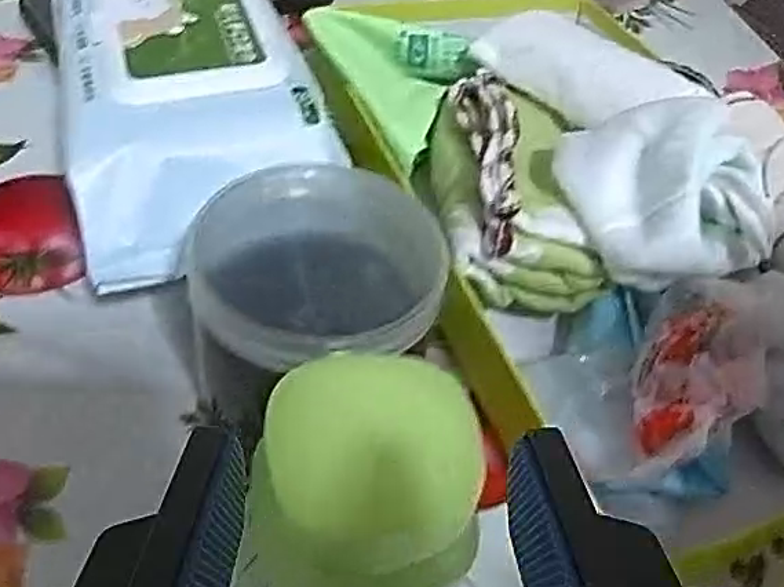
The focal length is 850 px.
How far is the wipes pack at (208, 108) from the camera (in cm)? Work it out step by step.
Physical span ~ 8.6 cm
Endpoints: (62, 140), (315, 86)
Span in pixels = sqrt((315 - 62)**2 + (140 - 86)**2) = 259 px
Depth = focal length * physical span / span in pixels = 850 * 8.6 / 259 = 28.2 cm
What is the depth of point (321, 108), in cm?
27.8
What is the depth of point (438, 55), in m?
0.35
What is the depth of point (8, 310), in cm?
27.2
